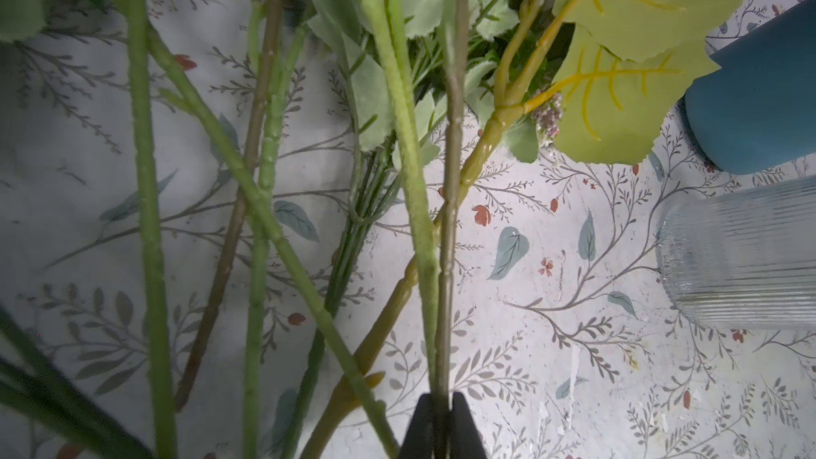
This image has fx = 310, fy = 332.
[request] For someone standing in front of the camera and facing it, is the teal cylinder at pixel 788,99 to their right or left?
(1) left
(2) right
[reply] 1
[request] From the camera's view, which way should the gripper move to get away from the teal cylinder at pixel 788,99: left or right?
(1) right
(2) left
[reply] 2
